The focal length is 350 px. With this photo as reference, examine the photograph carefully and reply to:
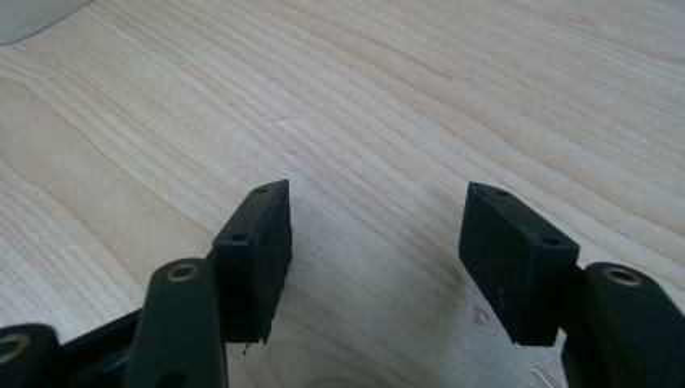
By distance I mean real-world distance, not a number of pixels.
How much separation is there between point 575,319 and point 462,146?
0.083 metres

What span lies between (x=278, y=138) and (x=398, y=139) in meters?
0.046

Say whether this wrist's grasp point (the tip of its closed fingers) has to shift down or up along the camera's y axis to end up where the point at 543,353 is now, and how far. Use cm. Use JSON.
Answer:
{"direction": "down", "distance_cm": 3.8}

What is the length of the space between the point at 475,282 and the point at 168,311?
0.268 feet

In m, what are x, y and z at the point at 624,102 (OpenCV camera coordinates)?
(0.128, -0.041, 0.157)

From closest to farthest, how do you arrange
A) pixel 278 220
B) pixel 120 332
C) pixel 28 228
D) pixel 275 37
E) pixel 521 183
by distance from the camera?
pixel 120 332
pixel 278 220
pixel 28 228
pixel 521 183
pixel 275 37

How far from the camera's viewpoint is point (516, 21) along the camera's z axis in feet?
0.602

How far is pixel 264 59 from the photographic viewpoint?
0.153m

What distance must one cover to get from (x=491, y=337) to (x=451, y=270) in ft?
0.071

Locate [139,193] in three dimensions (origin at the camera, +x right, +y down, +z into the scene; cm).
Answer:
(-6.7, 0.0, 11.5)

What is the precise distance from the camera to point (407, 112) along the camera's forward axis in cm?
14.4

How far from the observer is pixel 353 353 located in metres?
0.096

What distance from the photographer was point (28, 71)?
0.454 feet

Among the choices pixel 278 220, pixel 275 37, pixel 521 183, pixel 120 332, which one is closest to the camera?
pixel 120 332

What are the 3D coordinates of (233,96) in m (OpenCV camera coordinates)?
(-0.044, -0.039, 0.141)

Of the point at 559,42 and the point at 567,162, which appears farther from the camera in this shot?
the point at 559,42

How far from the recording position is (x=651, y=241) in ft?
0.399

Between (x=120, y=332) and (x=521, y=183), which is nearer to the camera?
(x=120, y=332)

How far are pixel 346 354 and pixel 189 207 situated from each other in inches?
2.64

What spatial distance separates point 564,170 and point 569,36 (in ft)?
0.301

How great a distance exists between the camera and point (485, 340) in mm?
101

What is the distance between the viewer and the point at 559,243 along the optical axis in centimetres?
6.6

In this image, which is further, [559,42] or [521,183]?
[559,42]

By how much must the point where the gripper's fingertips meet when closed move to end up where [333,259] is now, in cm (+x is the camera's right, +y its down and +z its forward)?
(-1.1, 1.4, -0.3)

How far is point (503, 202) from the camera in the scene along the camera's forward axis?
0.082 m

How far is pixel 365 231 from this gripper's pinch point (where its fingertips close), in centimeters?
0.6

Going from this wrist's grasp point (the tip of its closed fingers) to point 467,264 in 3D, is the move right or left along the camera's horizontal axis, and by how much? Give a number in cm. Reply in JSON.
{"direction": "right", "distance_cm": 3.0}
